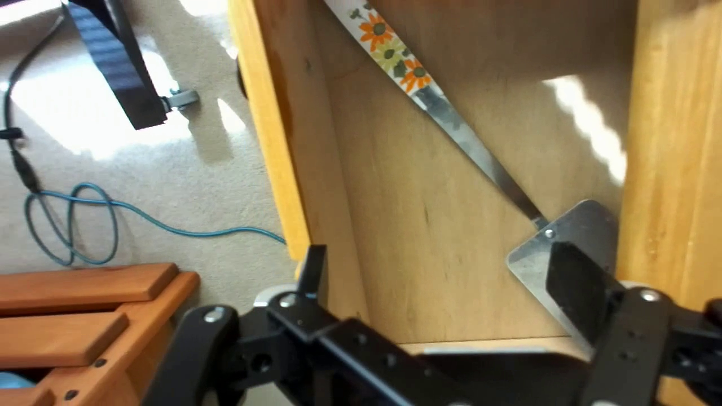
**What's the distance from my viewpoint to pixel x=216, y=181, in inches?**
roughly 37.7 inches

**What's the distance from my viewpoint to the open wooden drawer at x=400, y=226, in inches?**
roughly 12.8 inches

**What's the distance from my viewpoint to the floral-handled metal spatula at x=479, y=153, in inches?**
roughly 11.4 inches

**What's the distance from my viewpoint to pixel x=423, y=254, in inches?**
roughly 13.2 inches

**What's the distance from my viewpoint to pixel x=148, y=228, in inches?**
roughly 40.1 inches

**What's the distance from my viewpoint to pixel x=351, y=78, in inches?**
roughly 11.0 inches

